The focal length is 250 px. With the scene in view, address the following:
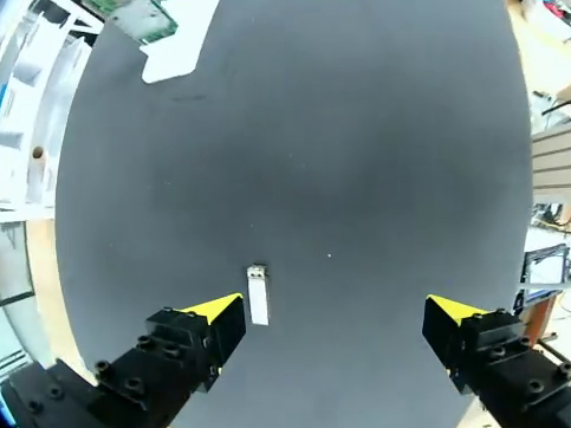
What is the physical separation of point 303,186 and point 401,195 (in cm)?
8.1

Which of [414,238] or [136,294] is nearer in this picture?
[414,238]

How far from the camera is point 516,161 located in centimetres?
15.6

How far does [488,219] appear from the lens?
0.542ft

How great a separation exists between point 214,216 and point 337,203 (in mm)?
110

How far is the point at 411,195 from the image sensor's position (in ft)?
0.598

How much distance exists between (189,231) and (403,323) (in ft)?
0.697

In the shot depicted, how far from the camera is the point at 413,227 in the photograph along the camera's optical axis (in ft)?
0.597

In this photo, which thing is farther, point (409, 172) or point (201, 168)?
point (201, 168)

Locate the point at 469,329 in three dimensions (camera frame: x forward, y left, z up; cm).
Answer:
(5.9, -5.9, -4.0)

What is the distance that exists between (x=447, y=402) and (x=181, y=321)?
283 millimetres

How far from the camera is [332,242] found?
0.648 feet

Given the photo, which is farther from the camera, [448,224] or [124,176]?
[124,176]

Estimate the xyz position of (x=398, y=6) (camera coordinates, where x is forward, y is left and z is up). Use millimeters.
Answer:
(177, -109, 226)

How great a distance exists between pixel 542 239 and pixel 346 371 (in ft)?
2.737

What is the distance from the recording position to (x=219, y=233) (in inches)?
8.67

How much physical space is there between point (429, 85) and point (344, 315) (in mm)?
220

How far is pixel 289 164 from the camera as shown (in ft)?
0.672

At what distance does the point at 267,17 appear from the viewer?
20.8 centimetres

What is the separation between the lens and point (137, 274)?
9.73 inches

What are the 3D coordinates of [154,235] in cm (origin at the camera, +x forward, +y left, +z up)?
(23.9, 14.2, -2.3)
